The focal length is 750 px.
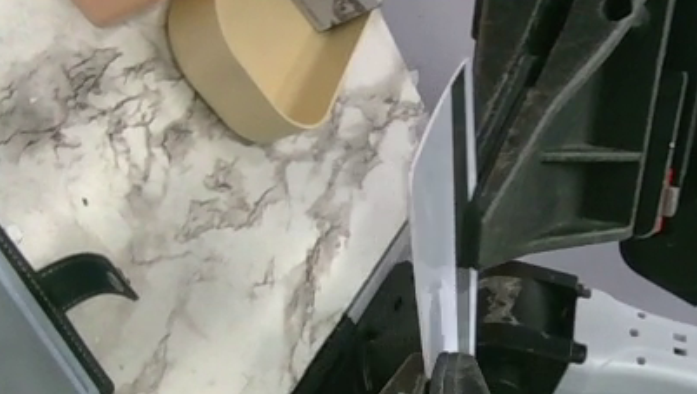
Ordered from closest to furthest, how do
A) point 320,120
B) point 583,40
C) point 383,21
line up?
1. point 583,40
2. point 320,120
3. point 383,21

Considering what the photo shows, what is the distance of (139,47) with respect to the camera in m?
0.429

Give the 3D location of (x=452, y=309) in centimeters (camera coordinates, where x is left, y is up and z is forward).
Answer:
(-2.2, -2.3, 15.4)

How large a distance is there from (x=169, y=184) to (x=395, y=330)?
7.20 inches

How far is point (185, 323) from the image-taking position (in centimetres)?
40.2

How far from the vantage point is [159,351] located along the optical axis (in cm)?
38.3

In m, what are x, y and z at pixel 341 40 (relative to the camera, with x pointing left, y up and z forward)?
(0.002, 0.108, 0.549)

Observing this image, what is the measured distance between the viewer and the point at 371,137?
601 millimetres

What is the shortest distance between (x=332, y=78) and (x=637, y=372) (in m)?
0.269

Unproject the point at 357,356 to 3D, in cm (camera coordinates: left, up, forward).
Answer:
(-0.7, -10.6, 49.8)

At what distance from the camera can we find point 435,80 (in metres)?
0.741

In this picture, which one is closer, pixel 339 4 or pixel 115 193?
pixel 115 193

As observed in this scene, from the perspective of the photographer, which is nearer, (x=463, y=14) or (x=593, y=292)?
(x=593, y=292)

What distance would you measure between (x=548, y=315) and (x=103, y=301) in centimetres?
23.9

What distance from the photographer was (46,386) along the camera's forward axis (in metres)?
0.320

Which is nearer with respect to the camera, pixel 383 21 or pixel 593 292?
pixel 593 292

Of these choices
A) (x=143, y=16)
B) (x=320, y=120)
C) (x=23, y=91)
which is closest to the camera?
(x=23, y=91)

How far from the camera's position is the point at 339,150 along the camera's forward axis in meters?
0.562

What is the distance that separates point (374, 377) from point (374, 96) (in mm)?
240

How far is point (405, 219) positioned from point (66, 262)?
1.033 ft

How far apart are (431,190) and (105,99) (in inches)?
11.37

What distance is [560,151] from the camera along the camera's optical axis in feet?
0.613

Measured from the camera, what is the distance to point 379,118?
0.623 metres
